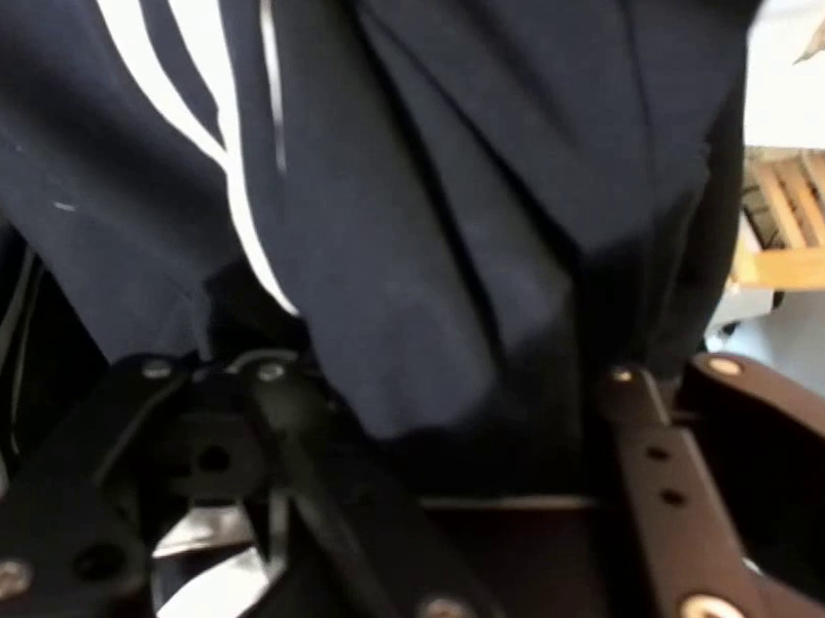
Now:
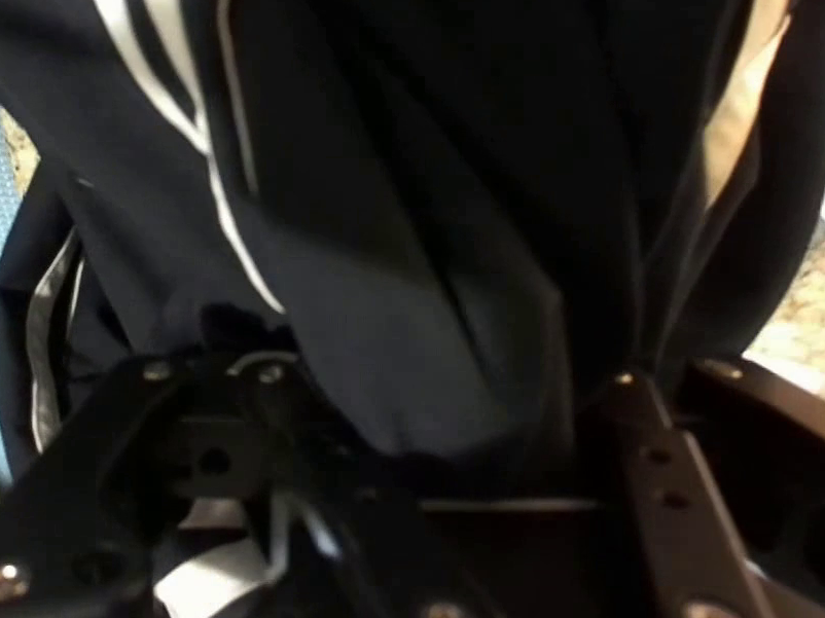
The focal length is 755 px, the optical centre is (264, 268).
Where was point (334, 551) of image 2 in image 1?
on the gripper
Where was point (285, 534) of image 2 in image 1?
on the gripper
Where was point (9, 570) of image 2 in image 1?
on the gripper
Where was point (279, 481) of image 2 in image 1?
on the gripper
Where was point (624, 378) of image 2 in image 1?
on the gripper
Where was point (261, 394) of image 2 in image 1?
on the gripper
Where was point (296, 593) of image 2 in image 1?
on the gripper
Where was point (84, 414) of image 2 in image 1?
on the gripper
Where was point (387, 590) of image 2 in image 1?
on the gripper
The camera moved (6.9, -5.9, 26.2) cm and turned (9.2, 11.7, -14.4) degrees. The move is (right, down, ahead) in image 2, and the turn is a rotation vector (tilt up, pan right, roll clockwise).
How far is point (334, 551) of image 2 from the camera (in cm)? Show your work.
Match in image 1: it moves with the camera, so can't triangulate
Depth by eye ~ 8.2 cm
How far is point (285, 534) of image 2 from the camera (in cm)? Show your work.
Match in image 1: it moves with the camera, so can't triangulate
Depth by eye ~ 9.9 cm
